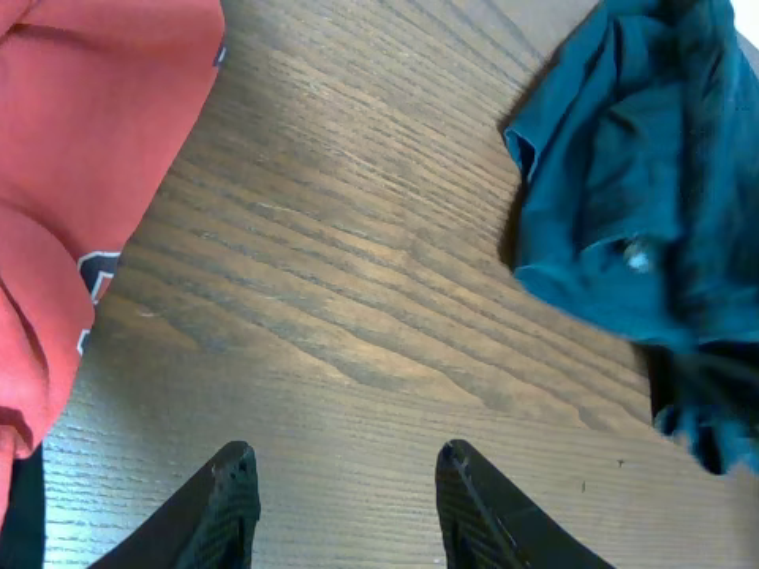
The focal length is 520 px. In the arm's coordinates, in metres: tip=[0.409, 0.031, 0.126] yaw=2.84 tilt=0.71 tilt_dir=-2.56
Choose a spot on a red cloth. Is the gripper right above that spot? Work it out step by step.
Red cloth: pixel (19, 101)
Where the gripper would land: (190, 384)
Gap right in the image ≈ -0.064 m
Gap up in the image ≈ 0.097 m
Image right, in the arm's axes = (cos(yaw), sin(yaw)) = (cos(2.84), sin(2.84)) = (-0.955, 0.297)
Image up, in the arm's axes = (-sin(yaw), cos(yaw)) = (-0.297, -0.955)
Move = gap right × image right + gap up × image up = -0.064 × (-0.955, 0.297) + 0.097 × (-0.297, -0.955) = (0.032, -0.112) m
Goal = tip + move = (0.409, 0.031) + (0.032, -0.112) = (0.441, -0.081) m
Length of the move = √(0.032² + (-0.112)²) = 0.116 m
Lined up (within 0.02 m)? 0.116 ≥ 0.02, so no
